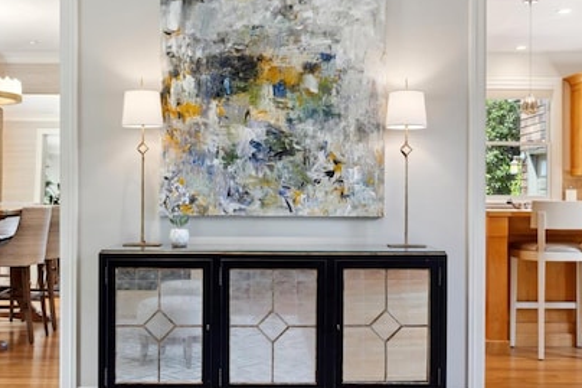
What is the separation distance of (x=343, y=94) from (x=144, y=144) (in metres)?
1.07

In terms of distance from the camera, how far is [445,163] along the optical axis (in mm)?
3576

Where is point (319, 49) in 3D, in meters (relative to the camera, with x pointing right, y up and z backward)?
(0.14, 0.75, -3.53)

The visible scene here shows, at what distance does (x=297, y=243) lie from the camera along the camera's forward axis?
3542 mm

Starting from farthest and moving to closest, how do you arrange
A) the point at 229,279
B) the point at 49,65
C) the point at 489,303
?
the point at 49,65 > the point at 489,303 > the point at 229,279

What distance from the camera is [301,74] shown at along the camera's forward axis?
11.6ft

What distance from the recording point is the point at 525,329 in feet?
17.0

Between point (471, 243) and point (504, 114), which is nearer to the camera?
point (471, 243)

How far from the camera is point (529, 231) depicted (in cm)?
526

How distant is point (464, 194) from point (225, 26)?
1.52m

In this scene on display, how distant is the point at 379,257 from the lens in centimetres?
312

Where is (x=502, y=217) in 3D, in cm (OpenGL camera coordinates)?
(157, -17, -510)

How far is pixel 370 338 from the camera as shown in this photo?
3116mm

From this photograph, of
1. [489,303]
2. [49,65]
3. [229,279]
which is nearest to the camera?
[229,279]

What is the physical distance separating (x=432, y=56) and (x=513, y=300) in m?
2.31

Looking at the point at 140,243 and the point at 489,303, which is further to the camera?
the point at 489,303

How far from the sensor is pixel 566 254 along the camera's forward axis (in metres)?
4.80

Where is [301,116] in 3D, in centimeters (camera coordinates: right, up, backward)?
(6, 40, -353)

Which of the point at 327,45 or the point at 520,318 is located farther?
the point at 520,318

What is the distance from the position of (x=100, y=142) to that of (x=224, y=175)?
67 centimetres

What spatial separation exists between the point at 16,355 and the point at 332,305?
2.73 m

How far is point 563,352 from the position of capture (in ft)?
16.2

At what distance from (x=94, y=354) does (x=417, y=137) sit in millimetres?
2027
